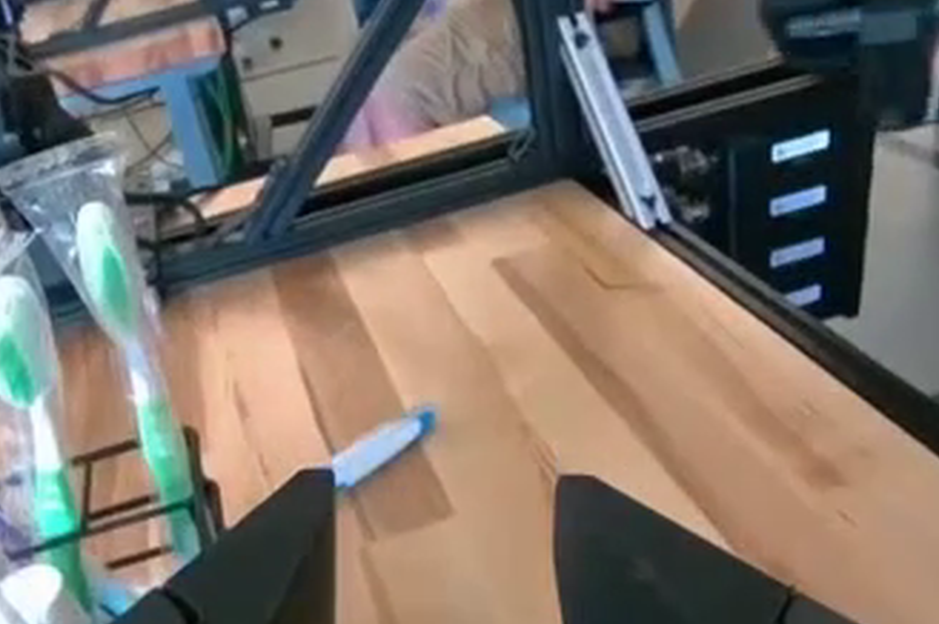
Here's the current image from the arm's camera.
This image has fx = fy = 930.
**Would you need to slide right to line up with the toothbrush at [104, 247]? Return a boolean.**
false

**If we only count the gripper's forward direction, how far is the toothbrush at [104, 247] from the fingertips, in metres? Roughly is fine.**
Along the gripper's pointing direction, the toothbrush at [104, 247] lies ahead of the fingertips by 0.12 m.

